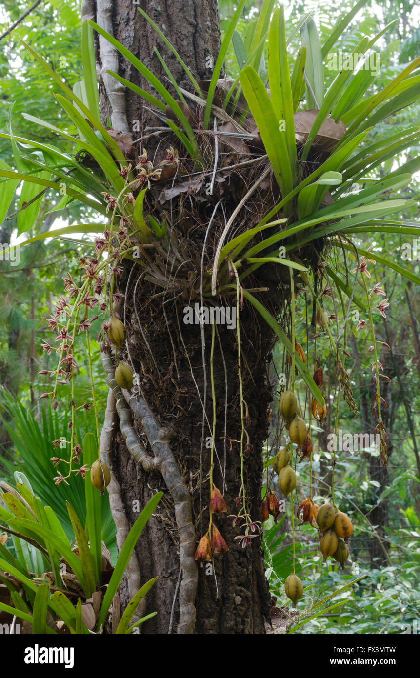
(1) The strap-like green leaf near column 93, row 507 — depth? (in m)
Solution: 1.140 m
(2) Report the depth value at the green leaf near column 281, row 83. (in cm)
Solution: 100.5 cm
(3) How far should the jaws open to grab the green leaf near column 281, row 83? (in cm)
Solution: 3.3 cm
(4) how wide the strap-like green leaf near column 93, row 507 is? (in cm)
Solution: 2.6 cm
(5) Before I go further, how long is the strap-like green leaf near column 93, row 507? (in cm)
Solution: 29.5 cm
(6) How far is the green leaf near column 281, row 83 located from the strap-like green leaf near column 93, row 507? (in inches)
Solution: 33.4 in
